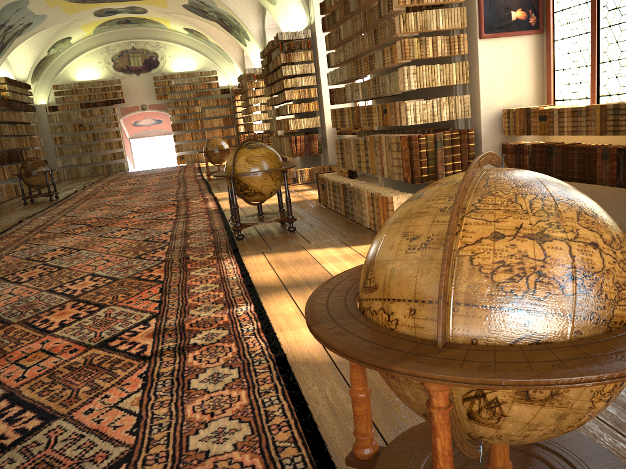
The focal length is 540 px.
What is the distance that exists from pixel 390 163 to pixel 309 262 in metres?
2.04

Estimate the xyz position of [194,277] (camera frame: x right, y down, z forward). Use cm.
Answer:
(-135, 37, 614)

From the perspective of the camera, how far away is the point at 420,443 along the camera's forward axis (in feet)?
7.45

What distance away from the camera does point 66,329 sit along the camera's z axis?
4.87 metres

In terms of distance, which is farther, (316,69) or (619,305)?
(316,69)

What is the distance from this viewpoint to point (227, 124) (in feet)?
98.9

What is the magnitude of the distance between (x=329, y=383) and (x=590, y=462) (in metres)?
1.64

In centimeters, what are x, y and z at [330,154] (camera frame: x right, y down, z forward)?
(46, -242, 1445)

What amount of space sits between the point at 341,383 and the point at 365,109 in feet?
18.2

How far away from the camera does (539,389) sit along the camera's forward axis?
48.5 inches

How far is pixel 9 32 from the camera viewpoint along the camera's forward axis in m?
21.1

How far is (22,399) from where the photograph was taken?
3.60 m

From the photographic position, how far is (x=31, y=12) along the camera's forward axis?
21.0 m

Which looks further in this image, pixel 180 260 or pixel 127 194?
pixel 127 194

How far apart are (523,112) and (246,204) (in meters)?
6.71

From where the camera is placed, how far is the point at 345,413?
302 cm

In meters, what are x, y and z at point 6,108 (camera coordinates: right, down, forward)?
(-13.02, -5.82, 23.02)

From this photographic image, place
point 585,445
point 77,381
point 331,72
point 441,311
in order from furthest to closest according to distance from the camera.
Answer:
1. point 331,72
2. point 77,381
3. point 585,445
4. point 441,311

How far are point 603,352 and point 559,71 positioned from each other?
6.19 m

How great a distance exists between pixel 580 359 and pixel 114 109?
30.5m

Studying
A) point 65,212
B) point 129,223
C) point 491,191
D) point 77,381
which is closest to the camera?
point 491,191

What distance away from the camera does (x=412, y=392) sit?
64.2 inches

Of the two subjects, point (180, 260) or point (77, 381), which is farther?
point (180, 260)
